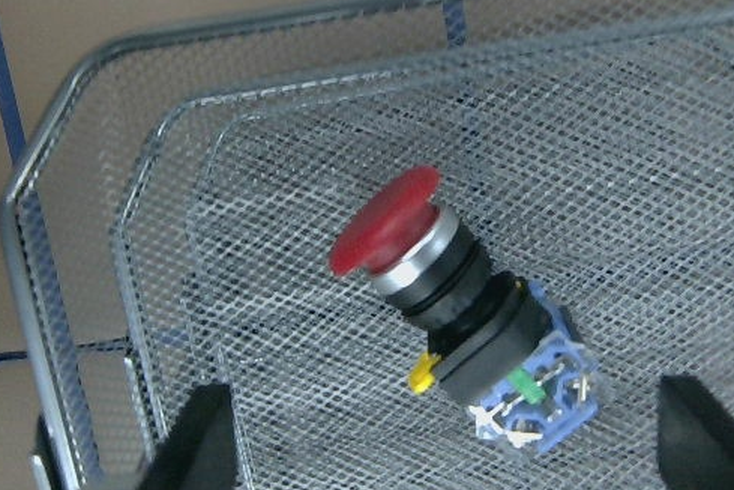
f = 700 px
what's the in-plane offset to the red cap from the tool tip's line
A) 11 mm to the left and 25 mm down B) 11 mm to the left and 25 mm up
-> B) 11 mm to the left and 25 mm up
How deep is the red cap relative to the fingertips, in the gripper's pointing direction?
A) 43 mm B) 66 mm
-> B) 66 mm
